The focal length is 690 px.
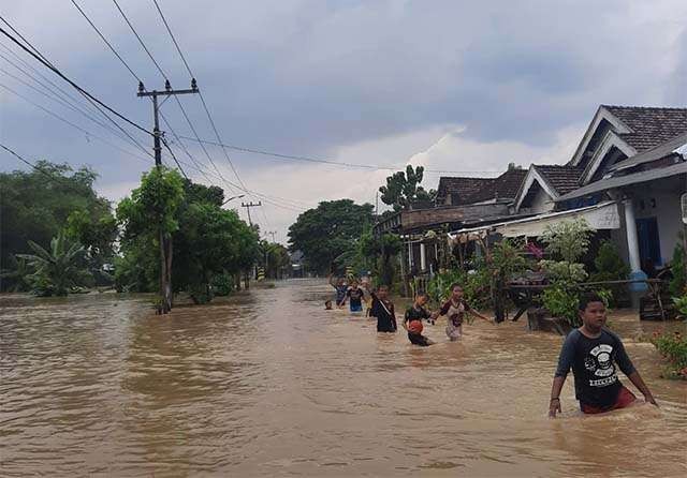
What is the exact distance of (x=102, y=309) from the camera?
3097 cm

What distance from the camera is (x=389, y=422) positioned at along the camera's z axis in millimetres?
6852

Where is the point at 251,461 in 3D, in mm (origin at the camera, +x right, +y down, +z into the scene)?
(-752, 1825, 5664)

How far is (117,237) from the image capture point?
85.2ft

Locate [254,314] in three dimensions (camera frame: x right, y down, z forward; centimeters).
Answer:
(-314, 268, 2450)

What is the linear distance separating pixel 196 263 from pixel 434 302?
1357 cm

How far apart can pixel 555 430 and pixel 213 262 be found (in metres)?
26.3

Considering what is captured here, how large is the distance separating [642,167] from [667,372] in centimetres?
1202

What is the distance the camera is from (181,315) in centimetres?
2455

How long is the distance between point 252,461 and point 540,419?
2.86m

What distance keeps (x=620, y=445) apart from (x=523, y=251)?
12.9 metres

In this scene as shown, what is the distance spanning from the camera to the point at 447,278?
19.4 m

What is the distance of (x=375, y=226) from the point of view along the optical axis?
3894cm

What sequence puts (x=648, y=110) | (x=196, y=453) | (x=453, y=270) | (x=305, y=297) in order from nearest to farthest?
(x=196, y=453)
(x=453, y=270)
(x=648, y=110)
(x=305, y=297)

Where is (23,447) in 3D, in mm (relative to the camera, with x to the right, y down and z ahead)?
(-2977, 1940, 6422)

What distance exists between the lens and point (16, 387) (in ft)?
32.8

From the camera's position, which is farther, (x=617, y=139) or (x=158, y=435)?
(x=617, y=139)

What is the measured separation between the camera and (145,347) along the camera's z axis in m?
14.6

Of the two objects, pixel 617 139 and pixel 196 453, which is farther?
pixel 617 139

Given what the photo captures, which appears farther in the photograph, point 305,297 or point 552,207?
point 305,297

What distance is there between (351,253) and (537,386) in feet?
155

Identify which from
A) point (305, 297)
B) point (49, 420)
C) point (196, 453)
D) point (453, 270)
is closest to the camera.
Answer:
point (196, 453)

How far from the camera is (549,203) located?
24562 millimetres
